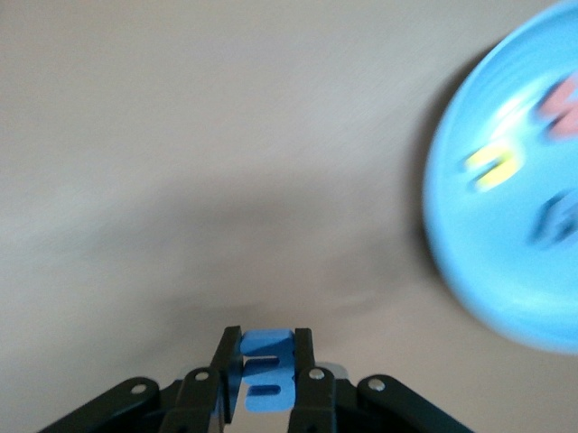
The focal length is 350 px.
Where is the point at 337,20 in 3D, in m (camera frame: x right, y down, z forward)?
(0.027, -0.117, 0.205)

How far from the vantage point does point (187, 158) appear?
220 millimetres

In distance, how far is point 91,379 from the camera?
0.246 metres

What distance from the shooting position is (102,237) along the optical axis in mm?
229

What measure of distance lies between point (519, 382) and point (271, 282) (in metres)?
0.185

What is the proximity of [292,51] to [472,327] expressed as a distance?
0.699ft

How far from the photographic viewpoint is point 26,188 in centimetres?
22.5

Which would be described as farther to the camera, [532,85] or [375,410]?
[532,85]

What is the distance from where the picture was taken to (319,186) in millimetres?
221

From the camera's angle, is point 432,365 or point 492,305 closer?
point 492,305

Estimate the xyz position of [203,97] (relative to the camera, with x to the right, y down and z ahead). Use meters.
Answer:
(-0.054, -0.074, 0.214)

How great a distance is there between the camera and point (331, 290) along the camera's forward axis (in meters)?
0.231

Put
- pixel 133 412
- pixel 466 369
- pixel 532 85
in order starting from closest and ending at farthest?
1. pixel 133 412
2. pixel 532 85
3. pixel 466 369

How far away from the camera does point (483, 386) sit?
0.785 ft

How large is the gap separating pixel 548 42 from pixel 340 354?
0.225 metres

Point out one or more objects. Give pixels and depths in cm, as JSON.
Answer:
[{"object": "small blue letter", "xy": [267, 373], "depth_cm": 15.1}, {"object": "plate", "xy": [488, 262], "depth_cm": 21.8}]

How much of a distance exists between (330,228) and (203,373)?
129 mm

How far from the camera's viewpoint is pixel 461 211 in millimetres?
212
